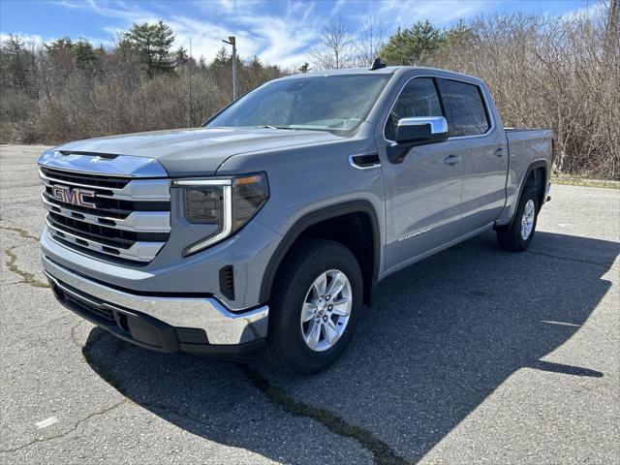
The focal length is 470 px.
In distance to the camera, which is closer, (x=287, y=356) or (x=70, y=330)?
(x=287, y=356)

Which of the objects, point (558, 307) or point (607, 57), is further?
point (607, 57)

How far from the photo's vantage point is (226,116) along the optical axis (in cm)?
420

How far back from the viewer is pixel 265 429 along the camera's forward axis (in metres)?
2.49

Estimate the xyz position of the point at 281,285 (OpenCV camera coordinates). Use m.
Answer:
(-0.16, 0.30, 2.64)

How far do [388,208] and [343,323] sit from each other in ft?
2.77

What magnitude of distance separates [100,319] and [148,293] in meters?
0.53

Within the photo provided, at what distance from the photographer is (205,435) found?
244 cm

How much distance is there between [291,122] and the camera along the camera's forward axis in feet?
12.0

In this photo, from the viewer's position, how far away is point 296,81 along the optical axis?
418 cm

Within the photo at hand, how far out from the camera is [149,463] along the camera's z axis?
224 cm

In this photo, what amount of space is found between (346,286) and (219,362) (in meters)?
1.00

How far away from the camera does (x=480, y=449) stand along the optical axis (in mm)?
2359

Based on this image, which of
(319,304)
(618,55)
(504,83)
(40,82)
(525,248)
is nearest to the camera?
(319,304)

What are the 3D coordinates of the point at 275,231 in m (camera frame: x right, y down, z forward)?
(-0.18, -0.01, 2.46)

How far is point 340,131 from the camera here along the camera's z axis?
10.5 ft

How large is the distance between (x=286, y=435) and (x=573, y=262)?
14.8 ft

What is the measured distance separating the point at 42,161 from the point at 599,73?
1379 centimetres

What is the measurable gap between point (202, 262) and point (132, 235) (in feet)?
1.48

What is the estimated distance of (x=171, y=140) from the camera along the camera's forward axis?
9.16 feet

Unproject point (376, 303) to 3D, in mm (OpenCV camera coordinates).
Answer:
(599, 643, 4230)

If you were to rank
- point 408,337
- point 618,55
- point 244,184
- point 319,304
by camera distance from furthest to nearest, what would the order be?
point 618,55
point 408,337
point 319,304
point 244,184

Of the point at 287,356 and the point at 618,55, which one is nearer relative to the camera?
the point at 287,356
